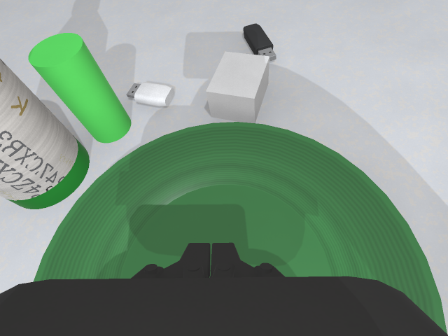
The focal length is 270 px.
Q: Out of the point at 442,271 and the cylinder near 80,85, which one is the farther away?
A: The cylinder near 80,85
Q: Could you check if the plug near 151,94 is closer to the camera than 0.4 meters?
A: Yes
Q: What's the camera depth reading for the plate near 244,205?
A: 0.161 meters
